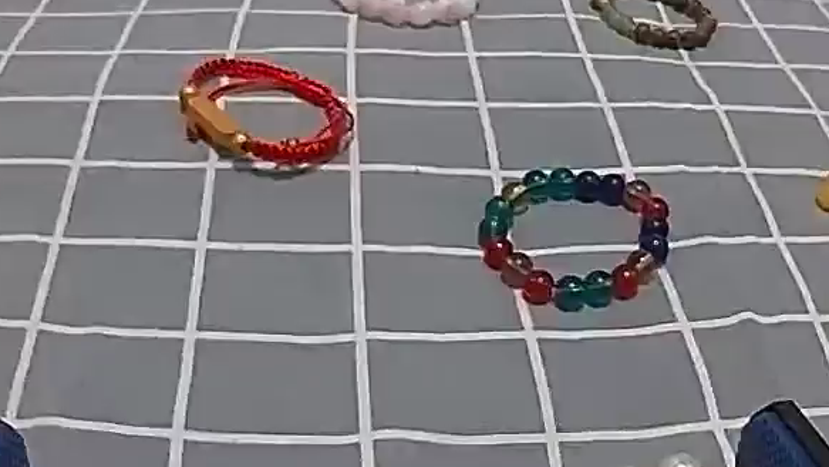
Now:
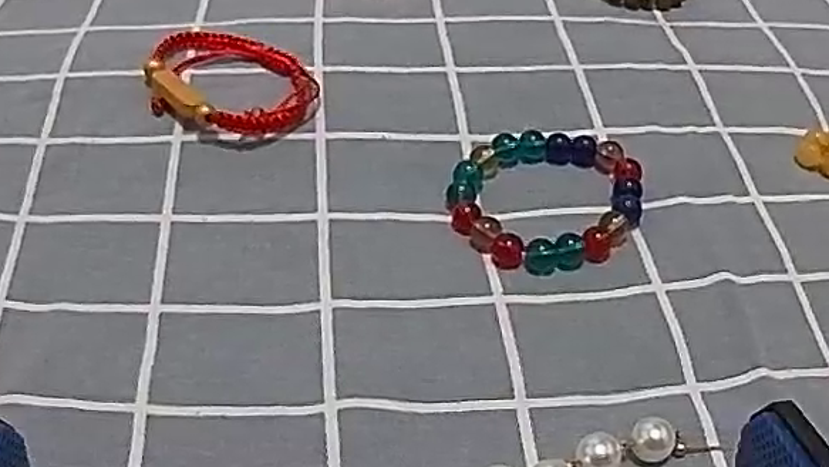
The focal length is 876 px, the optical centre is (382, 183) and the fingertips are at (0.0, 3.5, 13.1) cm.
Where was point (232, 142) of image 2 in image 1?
[267, 171]
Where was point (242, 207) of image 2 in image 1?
[277, 236]
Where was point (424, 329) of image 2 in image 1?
[457, 362]
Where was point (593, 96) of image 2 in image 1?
[621, 134]
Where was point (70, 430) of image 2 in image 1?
[106, 454]
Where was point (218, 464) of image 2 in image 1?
out of view
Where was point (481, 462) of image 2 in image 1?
out of view
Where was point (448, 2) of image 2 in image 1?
[479, 36]
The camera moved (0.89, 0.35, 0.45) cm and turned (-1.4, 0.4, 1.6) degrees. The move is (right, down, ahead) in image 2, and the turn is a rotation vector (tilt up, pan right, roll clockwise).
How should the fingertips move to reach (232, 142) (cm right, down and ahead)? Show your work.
Match in image 1: (267, 171)
Lens distortion: small
Without the rotation = (267, 171) rotated by (1.4, -0.4, -1.6) degrees = (260, 153)
Disparity in x = 260 − 232 = 28 px
Pixels from centre = 260 − 382 = -122 px
Depth = (focal length × move right − pixels from centre × move ahead) ÷ disparity = (876 × 0.89 − (-122) × 0.45) ÷ 28 = (779.64 − (-54.9)) ÷ 28 = 834.54 ÷ 28 = 29.8 cm
Right of the camera = (x − centre x) × depth ÷ focal length = (232 − 382) × 29.8 ÷ 876 = -5.1 cm
Down from the camera = (y − centre y) × depth ÷ focal length = (142 − 183) × 29.8 ÷ 876 = -1.4 cm
Offset = (right, down, depth) − fingertips = (-5.1, -1.4, 29.8) − (0.0, 3.5, 13.1) = (-5.1, -4.9, 16.7) cm
Would closing now pinch that exact spot? no
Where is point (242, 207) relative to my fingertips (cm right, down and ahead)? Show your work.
Match in image 1: (277, 236)
Lens distortion: small
Without the rotation = (277, 236) rotated by (1.4, -0.4, -1.6) degrees = (272, 218)
Disparity in x = 272 − 242 = 30 px
Pixels from centre = 272 − 382 = -110 px
Depth = (focal length × move right − pixels from centre × move ahead) ÷ disparity = (876 × 0.89 − (-110) × 0.45) ÷ 30 = (779.64 − (-49.5)) ÷ 30 = 829.14 ÷ 30 = 27.6 cm
Right of the camera = (x − centre x) × depth ÷ focal length = (242 − 382) × 27.6 ÷ 876 = -4.4 cm
Down from the camera = (y − centre y) × depth ÷ focal length = (207 − 183) × 27.6 ÷ 876 = 0.8 cm
Offset = (right, down, depth) − fingertips = (-4.4, 0.8, 27.6) − (0.0, 3.5, 13.1) = (-4.4, -2.7, 14.5) cm
Would closing now pinch that exact spot? no
